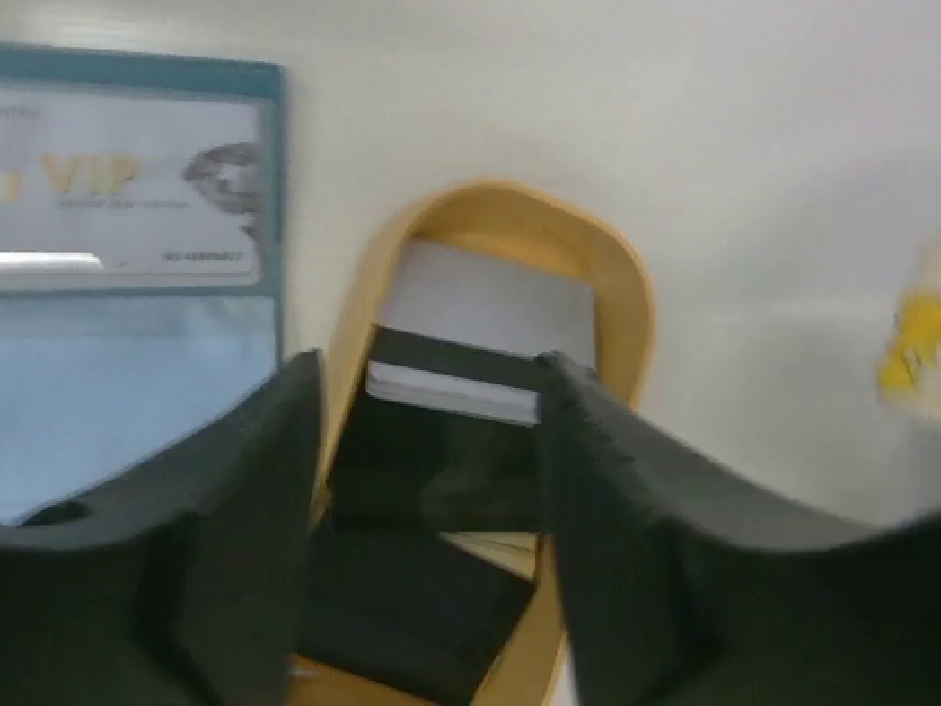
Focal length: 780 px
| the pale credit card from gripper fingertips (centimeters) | 14.0 |
